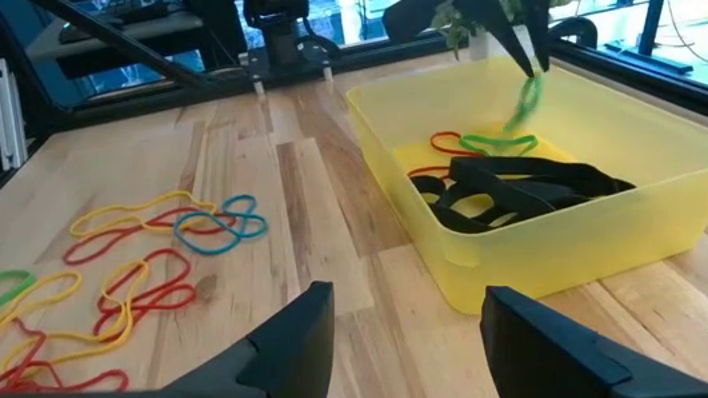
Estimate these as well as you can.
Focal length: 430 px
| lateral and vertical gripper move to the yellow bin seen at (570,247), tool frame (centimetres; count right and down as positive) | [9.5, 3.7] |
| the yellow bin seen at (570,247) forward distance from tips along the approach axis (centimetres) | 11.4 |
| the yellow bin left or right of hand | right |
